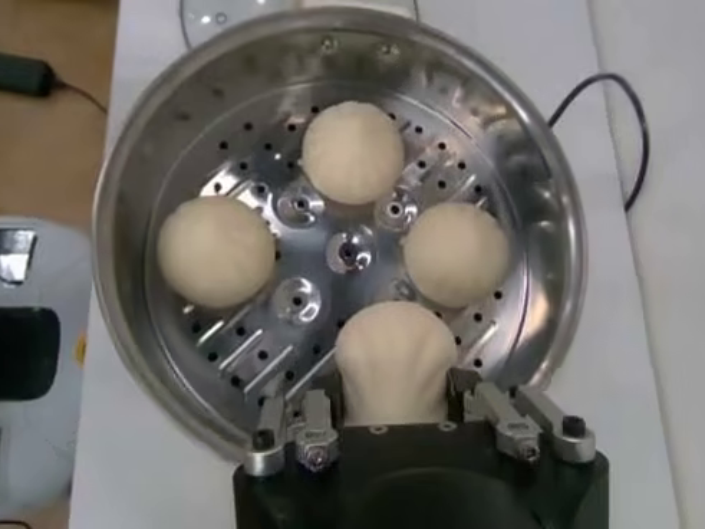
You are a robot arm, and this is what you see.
more distant: the steamer at x=132, y=171 or the point at x=475, y=180: point at x=475, y=180
range to the point at x=36, y=489 (cm): 85.9
the point at x=361, y=249 vs the point at x=150, y=373 nearer camera: point at x=150, y=373
lens-to-point at x=10, y=148 distance (cm): 125.6
the point at x=89, y=101 z-depth (cm): 132.1
